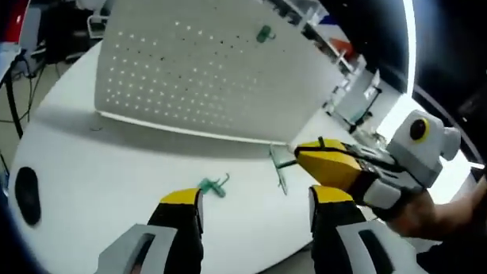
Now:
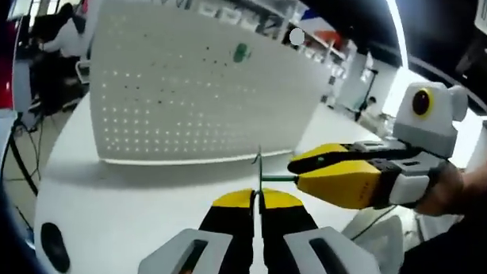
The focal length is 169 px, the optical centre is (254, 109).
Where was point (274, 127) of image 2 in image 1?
[276, 116]
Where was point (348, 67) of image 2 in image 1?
[354, 80]
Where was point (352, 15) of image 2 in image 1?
[369, 31]
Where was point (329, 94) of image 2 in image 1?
[329, 102]
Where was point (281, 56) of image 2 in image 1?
[300, 49]
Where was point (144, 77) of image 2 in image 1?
[164, 34]
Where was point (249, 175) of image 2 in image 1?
[242, 157]
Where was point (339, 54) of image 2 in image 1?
[348, 65]
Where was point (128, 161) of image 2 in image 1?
[123, 118]
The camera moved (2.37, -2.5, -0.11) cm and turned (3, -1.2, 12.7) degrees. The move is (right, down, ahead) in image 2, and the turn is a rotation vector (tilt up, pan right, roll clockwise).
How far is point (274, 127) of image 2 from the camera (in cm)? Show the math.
Same point in image 1: (276, 116)
Lens distortion: small
Without the rotation = (276, 116) rotated by (-3, 1.2, -12.7) degrees = (282, 119)
Shift in x = 282 - 274 = 8 px, too small to triangulate
Depth by eye: about 55.5 cm
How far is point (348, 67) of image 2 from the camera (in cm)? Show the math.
Same point in image 1: (354, 80)
Lens distortion: too large to triangulate
Depth by eye: about 445.5 cm
